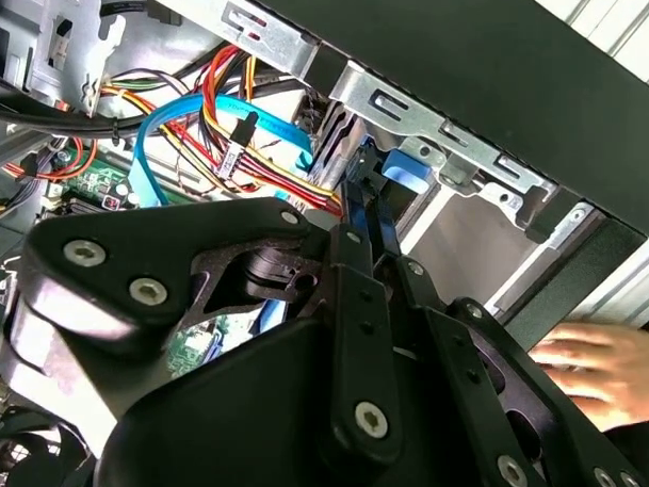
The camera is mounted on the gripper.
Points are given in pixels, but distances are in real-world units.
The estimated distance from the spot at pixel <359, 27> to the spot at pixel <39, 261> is 93 mm.
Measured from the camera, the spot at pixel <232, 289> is 107 mm away.
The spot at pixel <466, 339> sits 95 mm from the camera.
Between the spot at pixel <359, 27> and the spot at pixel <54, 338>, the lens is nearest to the spot at pixel <54, 338>.
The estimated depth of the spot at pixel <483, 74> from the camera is 118 mm.
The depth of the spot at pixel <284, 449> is 63 mm.
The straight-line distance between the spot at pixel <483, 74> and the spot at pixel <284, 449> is 109 mm.
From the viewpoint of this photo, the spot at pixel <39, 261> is 66 mm away.
